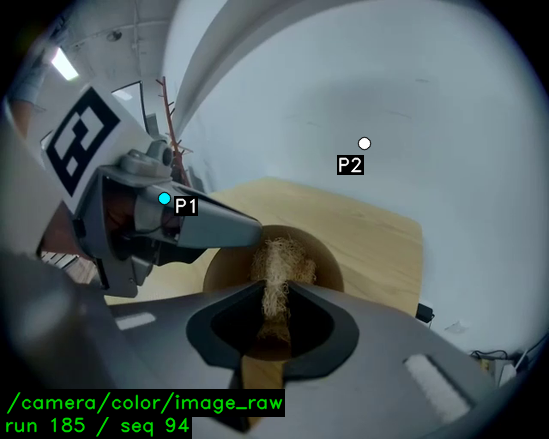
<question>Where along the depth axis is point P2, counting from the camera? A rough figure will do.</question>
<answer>approximately 0.25 m</answer>
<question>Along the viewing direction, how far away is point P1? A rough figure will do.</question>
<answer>approximately 0.07 m</answer>
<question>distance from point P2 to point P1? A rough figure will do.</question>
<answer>approximately 0.38 m</answer>
